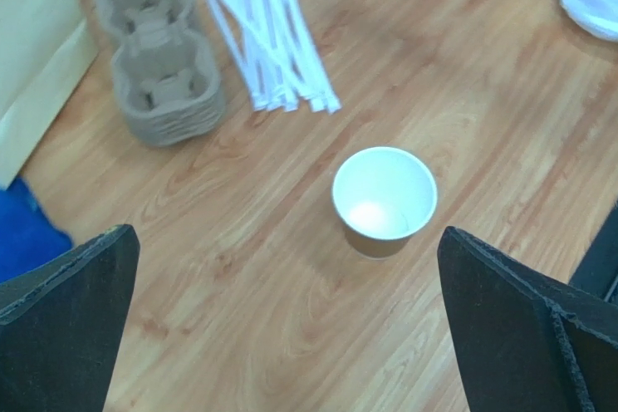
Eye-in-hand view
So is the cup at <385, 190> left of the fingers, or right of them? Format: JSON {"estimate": "right"}
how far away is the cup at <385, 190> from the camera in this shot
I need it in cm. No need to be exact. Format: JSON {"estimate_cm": 51}
